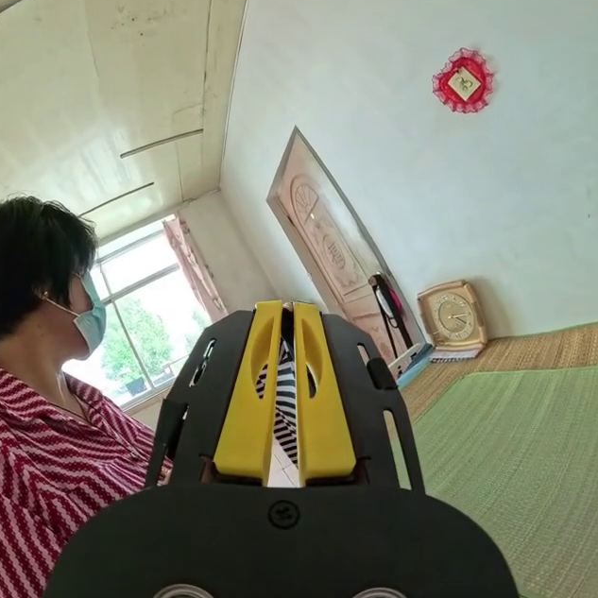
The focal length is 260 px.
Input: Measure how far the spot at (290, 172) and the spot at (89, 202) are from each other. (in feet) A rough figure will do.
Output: 8 ft
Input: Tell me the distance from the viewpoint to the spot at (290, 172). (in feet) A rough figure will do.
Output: 7 ft
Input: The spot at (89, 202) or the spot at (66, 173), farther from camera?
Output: the spot at (89, 202)
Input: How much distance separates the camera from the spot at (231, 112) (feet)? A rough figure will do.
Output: 8 ft
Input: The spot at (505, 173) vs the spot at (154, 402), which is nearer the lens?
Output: the spot at (505, 173)
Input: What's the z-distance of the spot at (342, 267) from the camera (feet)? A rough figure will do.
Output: 8 ft
